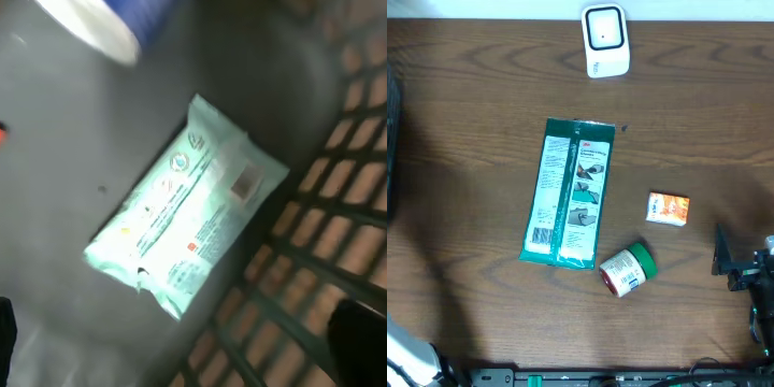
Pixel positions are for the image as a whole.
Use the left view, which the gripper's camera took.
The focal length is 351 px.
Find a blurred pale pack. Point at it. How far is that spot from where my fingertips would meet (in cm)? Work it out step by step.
Where the fingertips would meet: pixel (165, 317), depth ~ 9.5 cm
Blurred pale pack: pixel (183, 210), depth ~ 23.8 cm
Ahead = object depth - fingertip depth = 23.8 - 9.5 = 14.3 cm
Right of the fingertips ~ 1.0 cm
Down from the fingertips ~ -2.3 cm
Total distance = sqrt(ahead**2 + right**2 + down**2) = sqrt(14.3**2 + 1.0**2 + (-2.3)**2) = 14.5 cm
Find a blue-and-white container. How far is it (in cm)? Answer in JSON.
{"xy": [108, 20], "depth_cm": 18.7}
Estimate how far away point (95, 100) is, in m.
0.24
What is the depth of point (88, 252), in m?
0.24
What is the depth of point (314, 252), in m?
0.21
